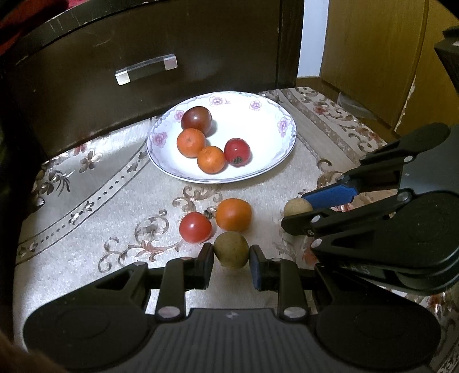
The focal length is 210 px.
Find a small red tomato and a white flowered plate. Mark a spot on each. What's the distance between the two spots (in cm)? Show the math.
Small red tomato: at (195, 228), depth ~ 18.2 cm
White flowered plate: at (249, 117), depth ~ 28.9 cm
Gap across the image ~ 15.3 cm
Depth gap = 28.9 - 18.2 = 10.7 cm
Straight-line distance = sqrt(gap across the image**2 + depth gap**2) = sqrt(15.3**2 + 10.7**2) = 18.7 cm
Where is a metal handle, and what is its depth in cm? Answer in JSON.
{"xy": [155, 65], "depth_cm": 24.1}
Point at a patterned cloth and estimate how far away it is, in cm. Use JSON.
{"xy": [106, 210], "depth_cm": 21.9}
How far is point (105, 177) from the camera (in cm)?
24.9
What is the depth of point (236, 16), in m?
0.23
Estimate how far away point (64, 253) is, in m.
0.18
